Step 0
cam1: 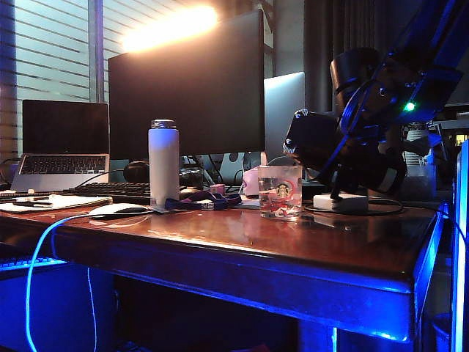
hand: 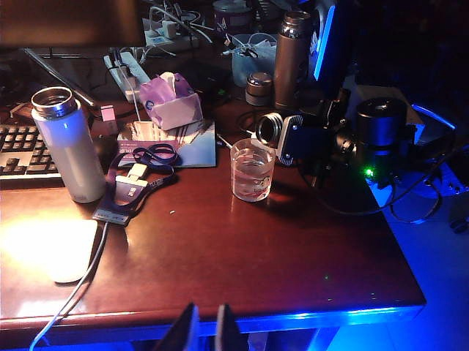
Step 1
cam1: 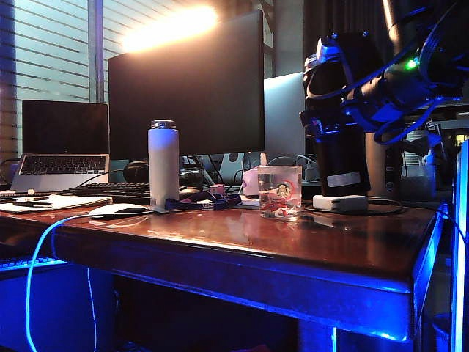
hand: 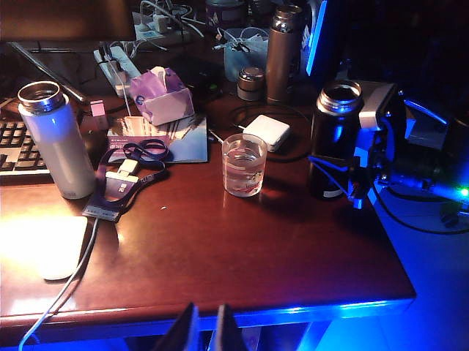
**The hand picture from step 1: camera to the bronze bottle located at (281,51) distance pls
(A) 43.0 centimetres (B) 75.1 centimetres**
B

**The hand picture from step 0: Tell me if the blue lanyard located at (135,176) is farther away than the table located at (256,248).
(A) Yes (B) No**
A

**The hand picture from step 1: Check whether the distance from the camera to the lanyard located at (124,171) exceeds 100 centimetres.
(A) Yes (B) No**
B

